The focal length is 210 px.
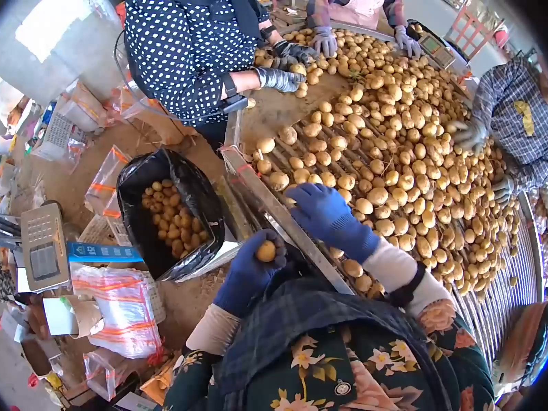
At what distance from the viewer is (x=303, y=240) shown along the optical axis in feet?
1.399

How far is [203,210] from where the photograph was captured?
0.629 m

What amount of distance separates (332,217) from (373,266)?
10.4 centimetres

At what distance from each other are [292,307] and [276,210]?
0.219 m

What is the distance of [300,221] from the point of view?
0.374 m

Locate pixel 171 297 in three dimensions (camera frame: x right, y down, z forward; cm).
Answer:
(-66.1, 60.1, 115.6)

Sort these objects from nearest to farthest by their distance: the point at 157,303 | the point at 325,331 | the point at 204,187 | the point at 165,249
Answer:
the point at 325,331, the point at 204,187, the point at 165,249, the point at 157,303

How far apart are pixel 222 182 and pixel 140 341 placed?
0.919 meters

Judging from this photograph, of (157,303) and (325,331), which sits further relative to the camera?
(157,303)

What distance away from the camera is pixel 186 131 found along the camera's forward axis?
1357 millimetres

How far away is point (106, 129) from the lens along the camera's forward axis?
1.380 metres

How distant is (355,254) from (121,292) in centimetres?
106.7

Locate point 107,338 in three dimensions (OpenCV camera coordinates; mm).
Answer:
(-798, 645, 616)

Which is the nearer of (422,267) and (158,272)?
(422,267)

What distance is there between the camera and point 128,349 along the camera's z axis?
66.5cm

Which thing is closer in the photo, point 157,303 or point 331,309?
point 331,309

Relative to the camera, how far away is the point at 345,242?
0.318 m

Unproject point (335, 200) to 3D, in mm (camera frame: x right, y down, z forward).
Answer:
(102, -9, 339)

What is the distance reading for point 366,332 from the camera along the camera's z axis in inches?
7.52

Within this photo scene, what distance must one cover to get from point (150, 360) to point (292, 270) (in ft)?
3.127

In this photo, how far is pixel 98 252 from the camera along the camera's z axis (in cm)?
52.2

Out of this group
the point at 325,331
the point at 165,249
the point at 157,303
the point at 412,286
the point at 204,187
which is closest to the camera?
the point at 325,331

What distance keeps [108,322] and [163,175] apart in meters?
0.794
